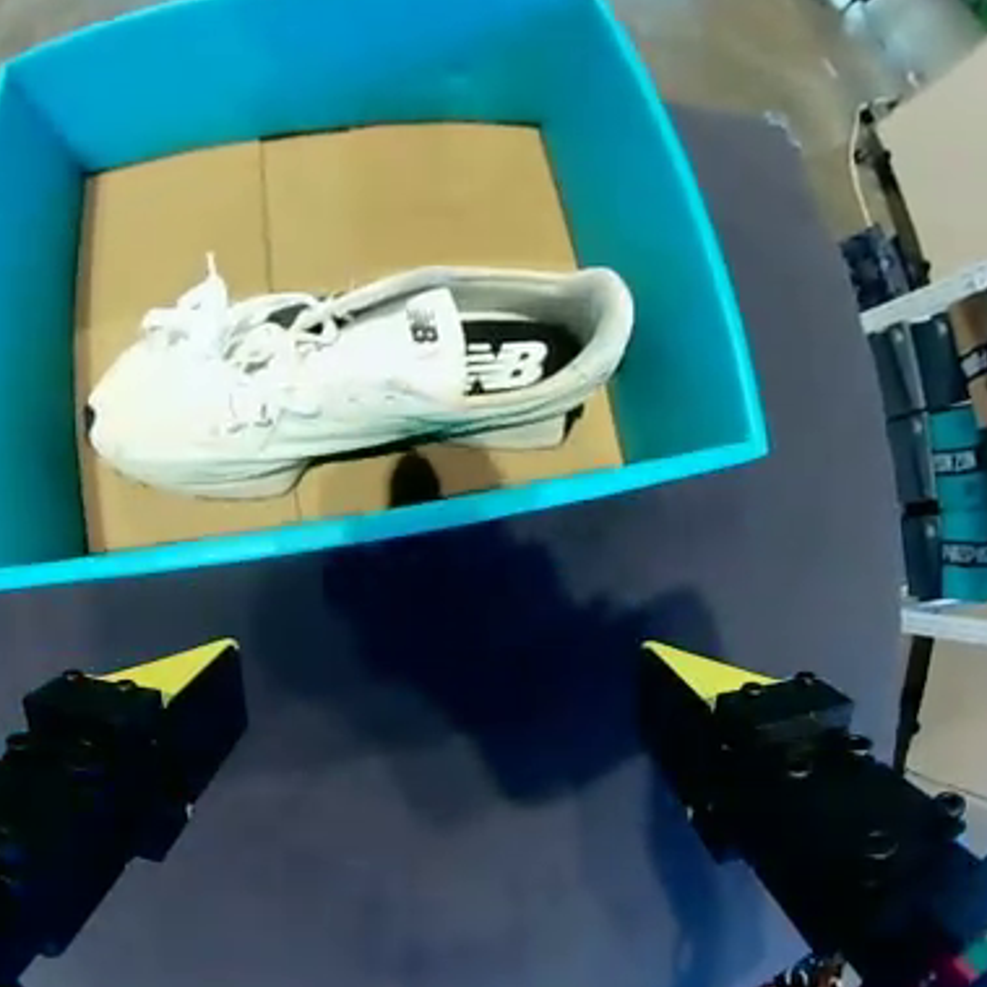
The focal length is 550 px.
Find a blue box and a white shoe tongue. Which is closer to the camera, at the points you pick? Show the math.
Blue box: at (368, 48), depth ~ 27.3 cm
White shoe tongue: at (410, 345), depth ~ 23.7 cm
Compare the depths: 23.7 < 27.3
Closer to the camera: white shoe tongue
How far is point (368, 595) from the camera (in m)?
0.32
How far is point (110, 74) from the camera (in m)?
0.23
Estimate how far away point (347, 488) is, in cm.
32.6
